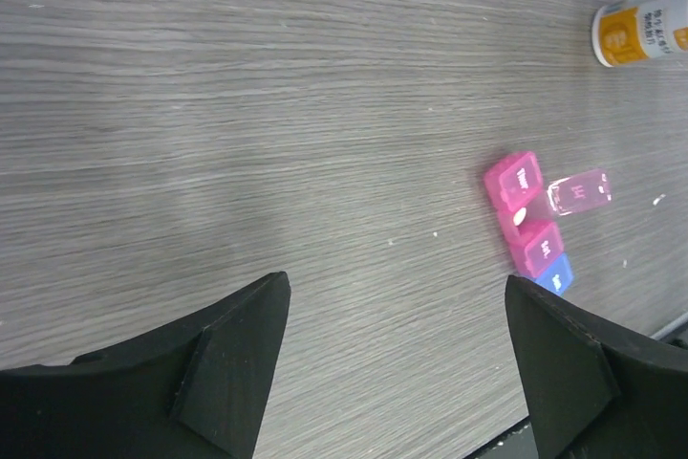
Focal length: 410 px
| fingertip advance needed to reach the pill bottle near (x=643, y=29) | 23.1 centimetres |
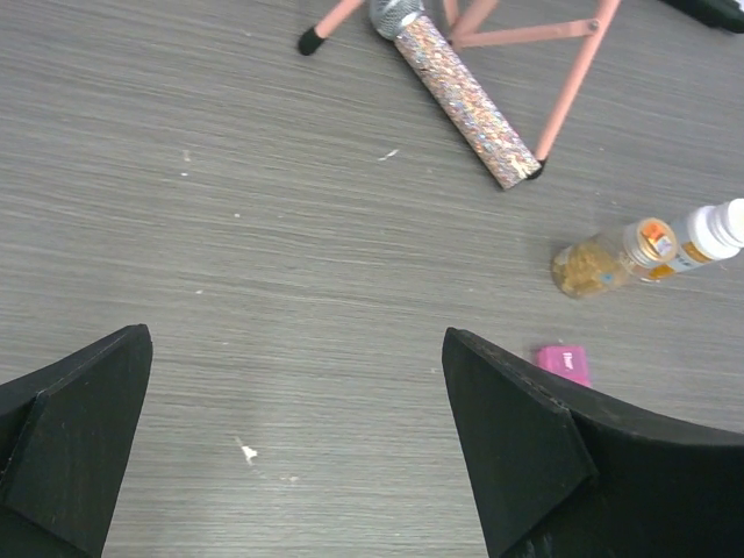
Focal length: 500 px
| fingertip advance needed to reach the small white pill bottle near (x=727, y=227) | 21.8 centimetres |
